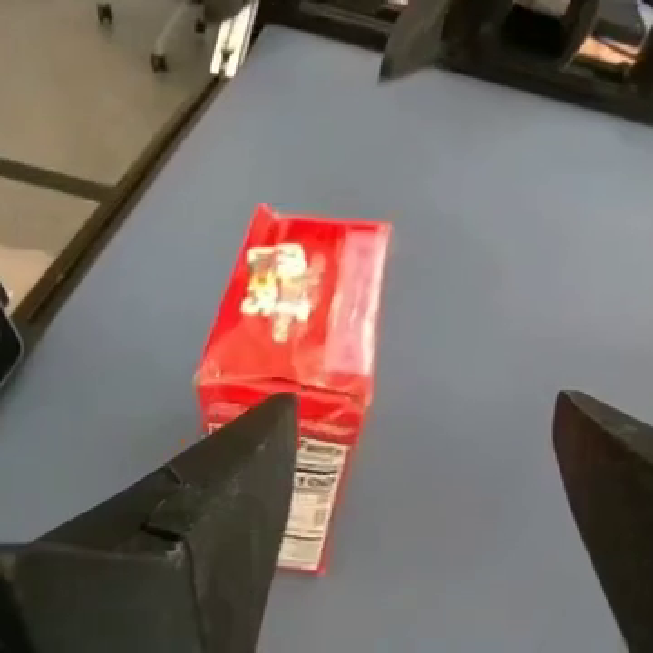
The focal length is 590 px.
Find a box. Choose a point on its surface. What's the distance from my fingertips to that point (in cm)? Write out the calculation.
Where the fingertips would meet: pixel (441, 425), depth: about 10.9 cm
Box: pixel (292, 354), depth: about 14.7 cm
Forward = object depth - fingertip depth = 14.7 - 10.9 = 3.8 cm
Right of the fingertips: about -3.3 cm
Down from the fingertips: about -1.1 cm
Distance = sqrt(forward^2 + right^2 + down^2) = sqrt(3.8^2 + (-3.3)^2 + (-1.1)^2) = 5.2 cm
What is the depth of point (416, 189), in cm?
41.3
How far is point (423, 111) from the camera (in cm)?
48.6
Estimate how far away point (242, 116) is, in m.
0.431
